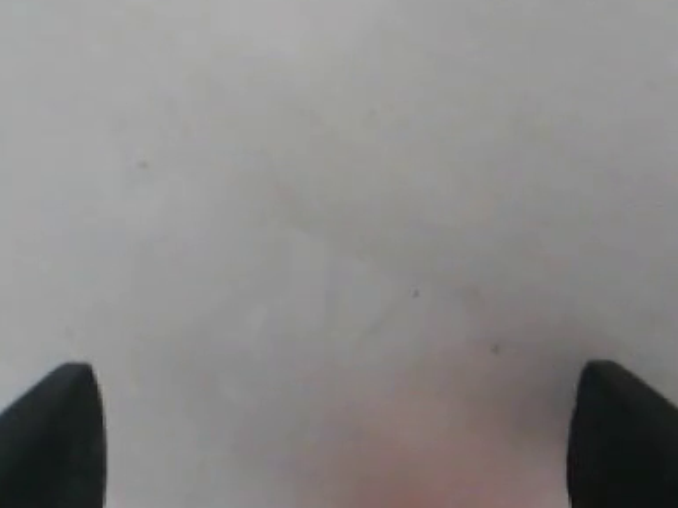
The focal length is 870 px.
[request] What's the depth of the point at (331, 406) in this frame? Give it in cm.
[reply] 13.2cm
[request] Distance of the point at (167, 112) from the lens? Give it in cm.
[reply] 11.9cm
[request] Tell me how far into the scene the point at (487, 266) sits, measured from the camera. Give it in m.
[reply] 0.118m
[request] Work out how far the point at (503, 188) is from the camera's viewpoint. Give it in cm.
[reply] 11.3cm
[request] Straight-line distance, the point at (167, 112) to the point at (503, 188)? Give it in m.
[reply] 0.047m
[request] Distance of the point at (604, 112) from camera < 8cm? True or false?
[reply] False
